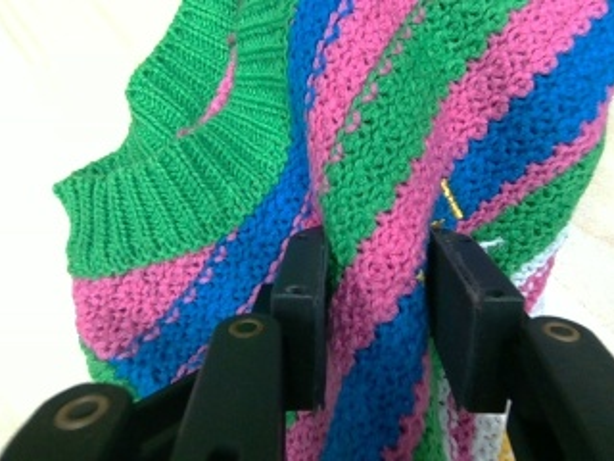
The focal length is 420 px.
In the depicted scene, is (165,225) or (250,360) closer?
(250,360)

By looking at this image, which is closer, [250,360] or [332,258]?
[250,360]

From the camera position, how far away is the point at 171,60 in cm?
10.1

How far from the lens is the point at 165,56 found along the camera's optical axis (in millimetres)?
102

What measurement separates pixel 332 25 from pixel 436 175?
38mm

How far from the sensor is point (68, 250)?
0.325ft

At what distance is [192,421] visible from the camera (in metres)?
0.050

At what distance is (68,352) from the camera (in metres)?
0.116

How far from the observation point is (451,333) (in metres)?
0.074

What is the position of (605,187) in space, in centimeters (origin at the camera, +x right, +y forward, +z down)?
(8.7, 11.5, -1.3)

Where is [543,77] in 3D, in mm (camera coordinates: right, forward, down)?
(48, 80, -31)

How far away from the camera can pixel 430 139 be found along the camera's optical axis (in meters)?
0.086

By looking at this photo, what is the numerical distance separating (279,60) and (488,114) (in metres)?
0.048

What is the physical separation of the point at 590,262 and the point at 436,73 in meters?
0.074

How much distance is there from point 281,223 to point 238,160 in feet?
0.058

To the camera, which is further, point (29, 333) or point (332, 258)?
point (29, 333)

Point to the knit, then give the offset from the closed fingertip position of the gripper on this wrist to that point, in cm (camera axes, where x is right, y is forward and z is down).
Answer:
(382, 125), offset (-0.2, -2.8, -2.8)

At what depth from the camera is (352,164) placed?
0.084 m
